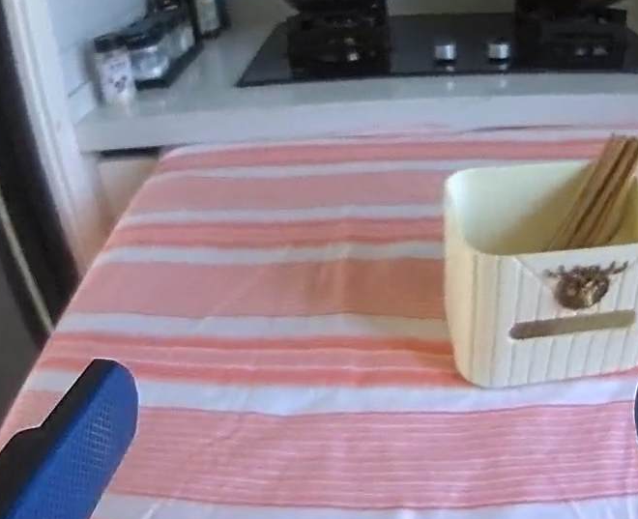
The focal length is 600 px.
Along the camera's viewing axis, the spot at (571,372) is forty-two centimetres out.
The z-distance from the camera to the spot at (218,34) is one hundred twenty-two centimetres.
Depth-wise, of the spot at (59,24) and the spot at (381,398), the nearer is the spot at (381,398).
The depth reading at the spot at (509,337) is forty-one centimetres.
